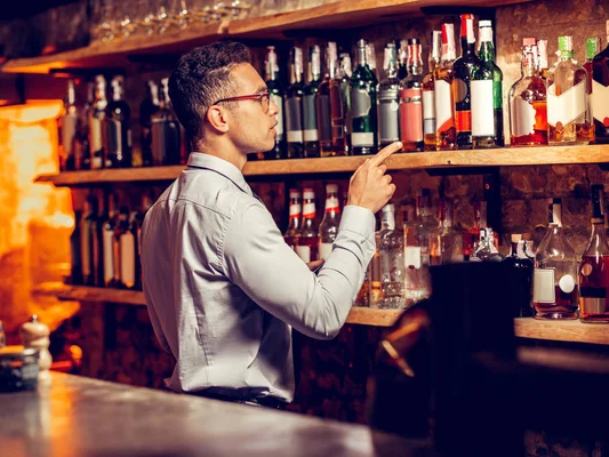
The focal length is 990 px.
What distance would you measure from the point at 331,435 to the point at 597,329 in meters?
1.18

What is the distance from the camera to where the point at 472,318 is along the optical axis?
4.36 feet

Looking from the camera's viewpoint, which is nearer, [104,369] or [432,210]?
[432,210]

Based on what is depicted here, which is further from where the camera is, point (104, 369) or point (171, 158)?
point (104, 369)

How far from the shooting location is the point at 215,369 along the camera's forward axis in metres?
2.12

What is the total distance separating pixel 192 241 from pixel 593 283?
1.04 metres

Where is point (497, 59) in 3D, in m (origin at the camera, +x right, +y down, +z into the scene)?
(0.54, -0.47, 2.74)

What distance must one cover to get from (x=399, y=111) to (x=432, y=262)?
43 cm

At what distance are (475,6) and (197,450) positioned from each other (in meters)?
1.74

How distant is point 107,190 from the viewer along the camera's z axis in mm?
3976

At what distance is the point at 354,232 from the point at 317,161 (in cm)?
72

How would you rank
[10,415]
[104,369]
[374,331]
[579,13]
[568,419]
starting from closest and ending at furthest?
[568,419], [10,415], [579,13], [374,331], [104,369]

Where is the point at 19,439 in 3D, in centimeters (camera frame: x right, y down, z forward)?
(-40, 30, 138)

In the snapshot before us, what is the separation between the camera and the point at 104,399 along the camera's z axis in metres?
1.66

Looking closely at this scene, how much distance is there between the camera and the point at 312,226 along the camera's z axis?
3084mm

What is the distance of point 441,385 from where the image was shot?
1306 mm

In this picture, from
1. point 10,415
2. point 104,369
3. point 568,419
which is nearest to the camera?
point 568,419

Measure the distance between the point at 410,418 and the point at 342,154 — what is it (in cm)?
159

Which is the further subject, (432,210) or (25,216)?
(25,216)

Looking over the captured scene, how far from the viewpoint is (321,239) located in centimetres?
295

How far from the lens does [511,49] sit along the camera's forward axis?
2.71 m

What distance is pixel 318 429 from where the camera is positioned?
1354 mm

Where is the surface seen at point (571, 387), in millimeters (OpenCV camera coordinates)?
(336, 200, 1242)
